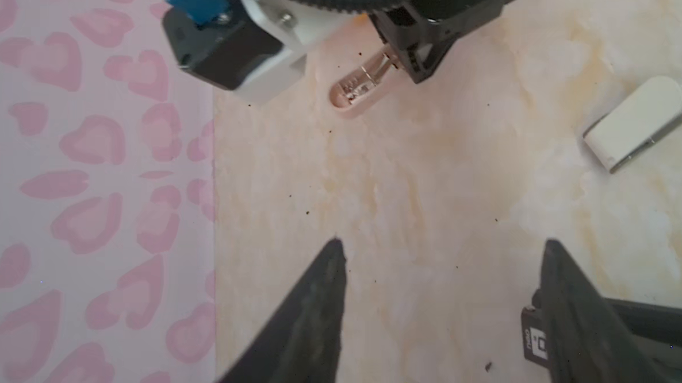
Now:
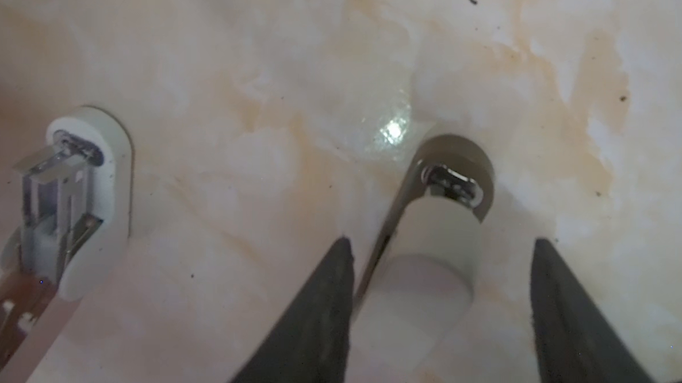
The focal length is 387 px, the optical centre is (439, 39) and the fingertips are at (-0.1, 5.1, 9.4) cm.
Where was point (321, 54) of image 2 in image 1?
[629, 18]
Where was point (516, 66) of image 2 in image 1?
out of view
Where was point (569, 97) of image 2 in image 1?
out of view
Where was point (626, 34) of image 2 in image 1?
out of view
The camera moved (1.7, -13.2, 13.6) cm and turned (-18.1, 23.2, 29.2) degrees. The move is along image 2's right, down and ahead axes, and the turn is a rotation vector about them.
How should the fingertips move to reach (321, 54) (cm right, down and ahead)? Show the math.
Match in image 1: (629, 18)
Lens distortion: small
Without the rotation = (629, 18) rotated by (18.1, -23.2, -29.2) degrees = (409, -153)
Disparity in y = -153 - 54 = -207 px
Pixels from centre = -153 - 39 = -192 px
Depth = (focal length * move down - pixels from centre * move ahead) / disparity = (387 * (-13.2) - (-192) * 13.6) / (-207) = (-5108.4 - (-2611.2)) / (-207) = -2497.2 / (-207) = 12.1 cm
Right of the camera = (x - centre x) * depth / focal length = (321 - 439) * 12.1 / 387 = -3.7 cm
Down from the camera = (y - centre y) * depth / focal length = (54 - 39) * 12.1 / 387 = 0.5 cm
From the fingertips = (right, down, depth) - fingertips = (-3.7, 0.5, 12.1) - (-0.1, 5.1, 9.4) = (-3.6, -4.6, 2.7) cm
Would closing now pinch that exact spot? no
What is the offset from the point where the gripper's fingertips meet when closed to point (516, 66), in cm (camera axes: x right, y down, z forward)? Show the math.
Match in image 1: out of view, so can't triangulate
Depth by eye: about 11.3 cm
Right of the camera = (x - centre x) * depth / focal length = (516 - 439) * 11.3 / 387 = 2.2 cm
Down from the camera = (y - centre y) * depth / focal length = (66 - 39) * 11.3 / 387 = 0.8 cm
From the fingertips = (right, down, depth) - fingertips = (2.2, 0.8, 11.3) - (-0.1, 5.1, 9.4) = (2.3, -4.3, 1.9) cm
Would closing now pinch that exact spot? no
